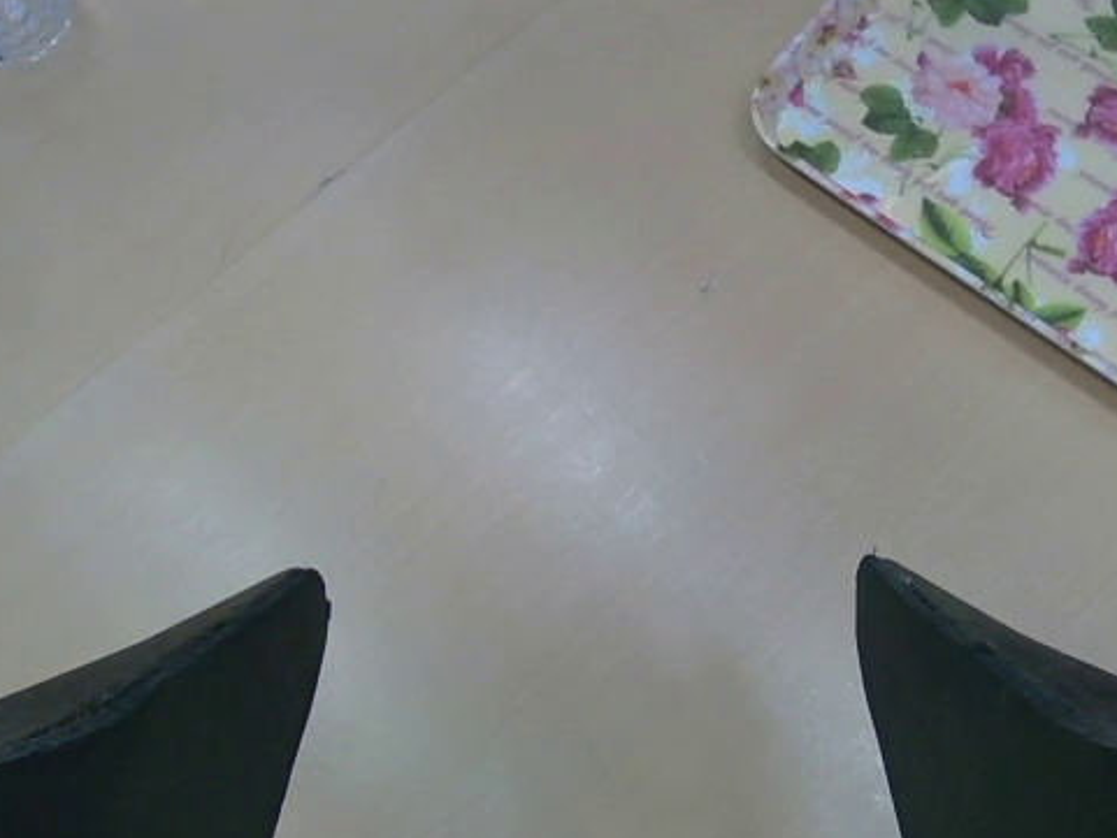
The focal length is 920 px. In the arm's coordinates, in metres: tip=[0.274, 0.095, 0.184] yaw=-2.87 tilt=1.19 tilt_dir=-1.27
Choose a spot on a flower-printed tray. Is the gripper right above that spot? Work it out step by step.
Flower-printed tray: pixel (1092, 100)
Spot straight below the gripper: (647, 677)
Gap right in the picture: about 0.169 m
Gap up in the picture: about 0.202 m
Picture right, in the arm's axes = (cos(yaw), sin(yaw)) = (cos(-2.87), sin(-2.87)) = (-0.963, -0.268)
Picture up, in the arm's axes = (-sin(yaw), cos(yaw)) = (0.268, -0.963)
Move = gap right * picture right + gap up * picture up = 0.169 * (-0.963, -0.268) + 0.202 * (0.268, -0.963) = (-0.109, -0.240) m
New position = tip + move = (0.274, 0.095) + (-0.109, -0.240) = (0.165, -0.145) m
Distance to move = sqrt((-0.109)^2 + (-0.240)^2) = 0.264 m
Lined up (within 0.02 m)? 0.264 >= 0.02, so no
